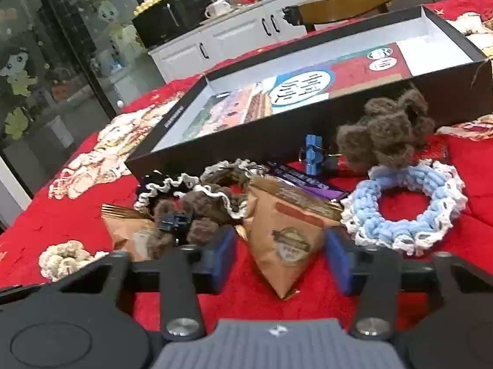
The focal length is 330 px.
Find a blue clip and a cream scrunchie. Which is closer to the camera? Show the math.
Blue clip: at (314, 148), depth: about 20.9 cm
Cream scrunchie: at (64, 256), depth: about 17.8 cm
Comparison: 17.8 < 20.9
Answer: cream scrunchie
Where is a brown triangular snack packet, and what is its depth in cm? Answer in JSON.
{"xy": [287, 227], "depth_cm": 13.7}
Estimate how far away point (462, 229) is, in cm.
13.4
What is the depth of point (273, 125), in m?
0.228
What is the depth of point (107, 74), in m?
1.867
